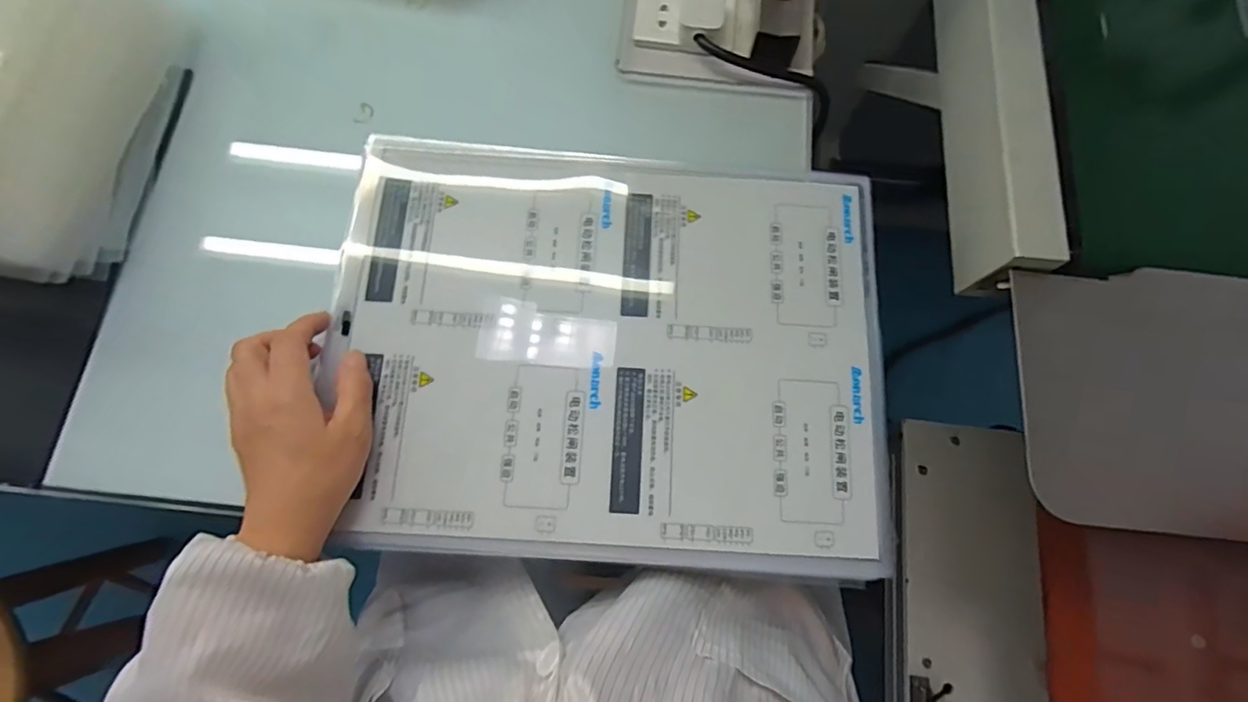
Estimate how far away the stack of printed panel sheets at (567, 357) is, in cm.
40.0
